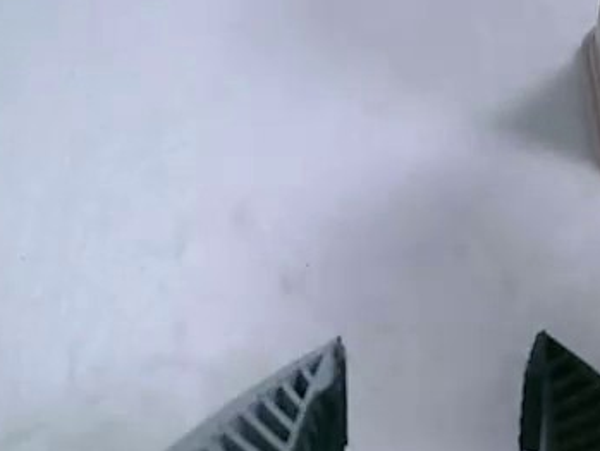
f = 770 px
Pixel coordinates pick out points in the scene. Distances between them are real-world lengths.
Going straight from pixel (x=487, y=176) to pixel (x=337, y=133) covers 60 mm.
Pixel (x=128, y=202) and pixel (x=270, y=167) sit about 54 mm from each other.
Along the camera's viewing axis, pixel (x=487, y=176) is 274 mm out.
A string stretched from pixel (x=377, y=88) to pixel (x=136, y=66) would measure 103 mm.
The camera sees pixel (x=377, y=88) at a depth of 305 mm.
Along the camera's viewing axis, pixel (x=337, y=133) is 296 mm out.
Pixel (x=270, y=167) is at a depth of 294 mm.
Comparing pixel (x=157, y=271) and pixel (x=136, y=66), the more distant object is pixel (x=136, y=66).
